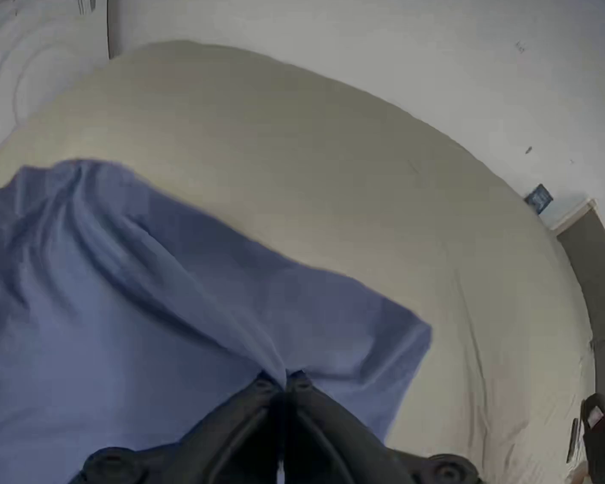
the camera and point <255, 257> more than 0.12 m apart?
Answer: yep
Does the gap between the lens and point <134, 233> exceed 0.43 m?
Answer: nope
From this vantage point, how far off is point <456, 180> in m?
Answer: 0.525 m
